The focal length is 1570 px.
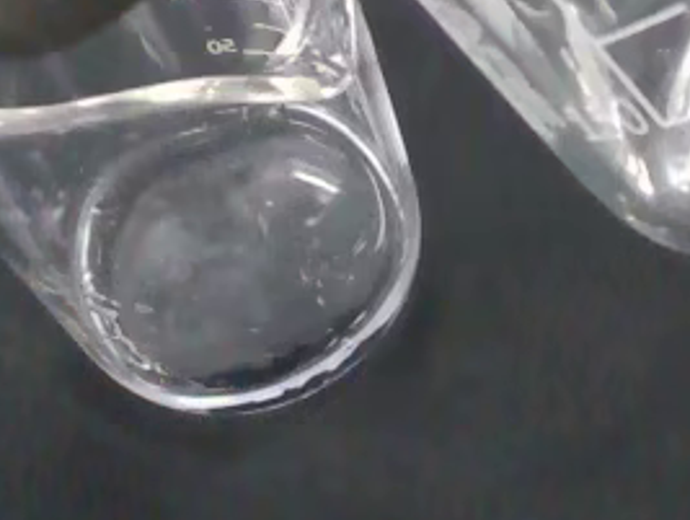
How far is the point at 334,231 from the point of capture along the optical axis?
0.269 metres

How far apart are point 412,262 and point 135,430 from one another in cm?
5.5

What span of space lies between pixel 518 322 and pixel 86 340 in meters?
0.072

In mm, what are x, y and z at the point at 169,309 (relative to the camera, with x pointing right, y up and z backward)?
(-29, -8, -263)

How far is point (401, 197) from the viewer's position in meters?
0.273

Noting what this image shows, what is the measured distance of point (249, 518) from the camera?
0.862 ft

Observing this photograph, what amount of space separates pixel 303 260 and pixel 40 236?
0.181ft

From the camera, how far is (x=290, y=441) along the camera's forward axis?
0.268 m

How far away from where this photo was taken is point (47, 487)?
0.271m

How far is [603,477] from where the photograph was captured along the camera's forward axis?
25.6 cm

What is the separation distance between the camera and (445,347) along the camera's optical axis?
27.1cm

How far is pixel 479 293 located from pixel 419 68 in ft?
0.160

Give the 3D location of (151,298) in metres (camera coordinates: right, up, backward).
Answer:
(-0.031, -0.006, -0.259)

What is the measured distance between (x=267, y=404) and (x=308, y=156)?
0.043 meters

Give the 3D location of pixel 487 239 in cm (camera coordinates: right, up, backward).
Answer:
(2.5, 0.4, -27.9)

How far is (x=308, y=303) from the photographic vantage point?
269 mm

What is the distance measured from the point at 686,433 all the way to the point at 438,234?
57 millimetres

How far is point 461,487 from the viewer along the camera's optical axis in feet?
0.850
